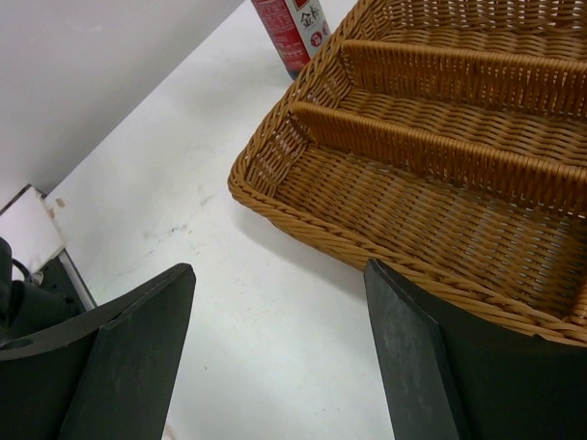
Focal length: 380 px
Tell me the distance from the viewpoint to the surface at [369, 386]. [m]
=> 0.260 m from the camera.
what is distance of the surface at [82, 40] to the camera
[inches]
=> 22.4 in.
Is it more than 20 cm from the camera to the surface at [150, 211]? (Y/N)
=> Y
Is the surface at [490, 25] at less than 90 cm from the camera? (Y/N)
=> Y
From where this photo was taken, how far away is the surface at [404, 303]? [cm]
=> The depth is 9.8 cm.
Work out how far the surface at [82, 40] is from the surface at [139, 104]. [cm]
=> About 12.1 cm apart.
